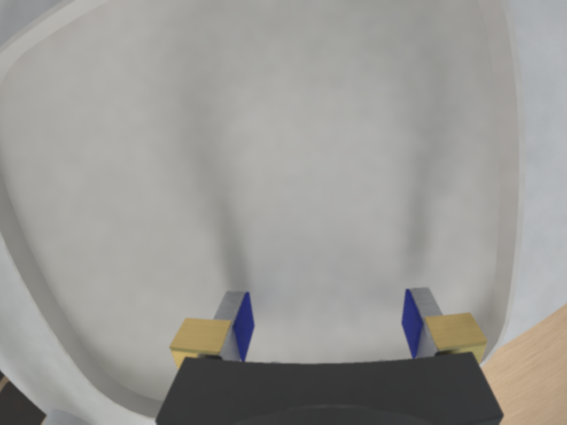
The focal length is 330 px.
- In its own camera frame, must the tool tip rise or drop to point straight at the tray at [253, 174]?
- Up
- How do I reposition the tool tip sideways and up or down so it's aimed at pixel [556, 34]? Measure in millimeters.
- Right: 110 millimetres, then up: 134 millimetres
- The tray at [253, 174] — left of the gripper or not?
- Yes
